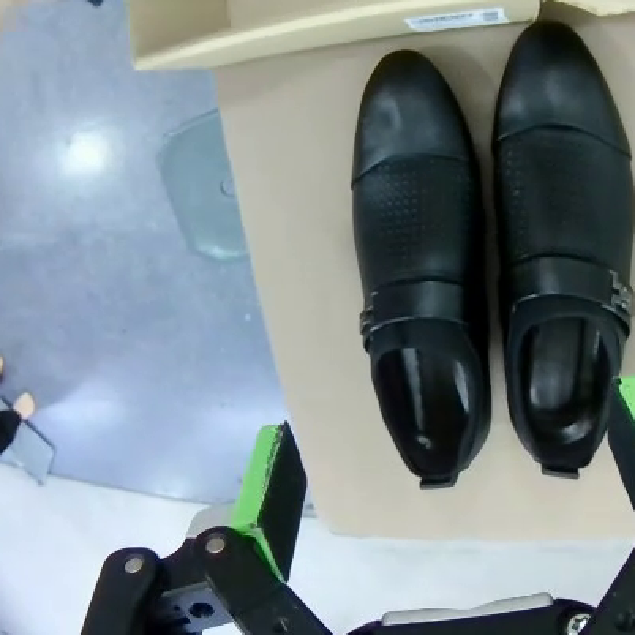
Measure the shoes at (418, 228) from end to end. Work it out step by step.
True size ≈ 27.7 cm
Edge pixels: (411, 50), (429, 487)
Size in pixels = sqrt((429 - 411)^2 + (487 - 50)^2) = 437 px
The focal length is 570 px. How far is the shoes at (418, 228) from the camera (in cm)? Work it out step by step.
Depth = focal length * true size / size in pixels = 570 * 27.7 / 437 = 36.1 cm
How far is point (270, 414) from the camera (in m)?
1.657
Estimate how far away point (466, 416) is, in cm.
33.6
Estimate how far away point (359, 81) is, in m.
0.376
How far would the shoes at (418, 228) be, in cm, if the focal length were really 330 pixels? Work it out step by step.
Depth = focal length * true size / size in pixels = 330 * 27.7 / 437 = 20.9 cm
